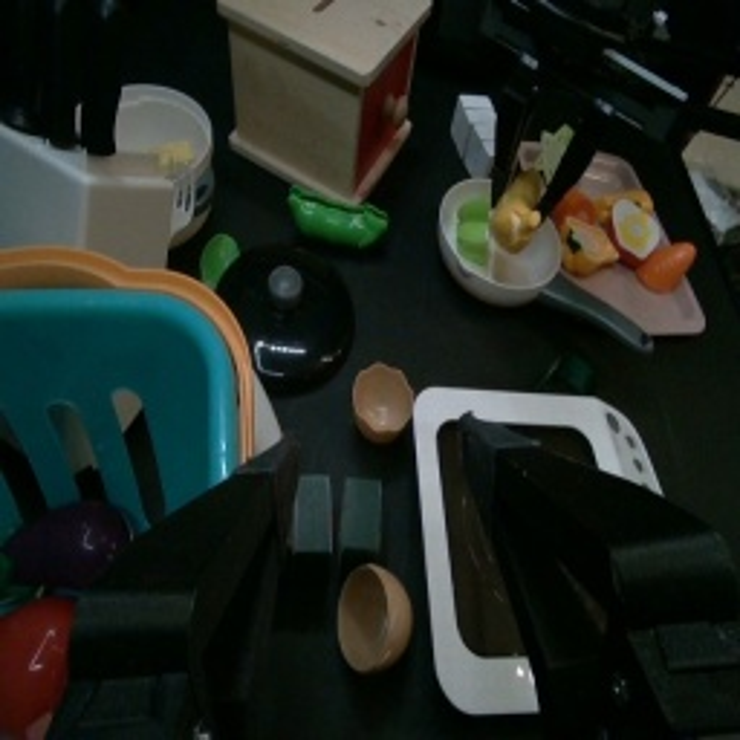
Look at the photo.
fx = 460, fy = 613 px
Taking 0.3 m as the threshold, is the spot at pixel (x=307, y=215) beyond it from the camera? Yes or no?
yes
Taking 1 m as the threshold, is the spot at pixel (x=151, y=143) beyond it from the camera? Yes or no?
no
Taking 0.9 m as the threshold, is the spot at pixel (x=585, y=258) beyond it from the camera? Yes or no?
no
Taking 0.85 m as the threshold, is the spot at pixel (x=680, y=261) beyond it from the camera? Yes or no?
no
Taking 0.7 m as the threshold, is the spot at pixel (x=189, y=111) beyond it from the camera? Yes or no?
no
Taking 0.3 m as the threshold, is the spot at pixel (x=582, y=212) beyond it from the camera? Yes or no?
yes
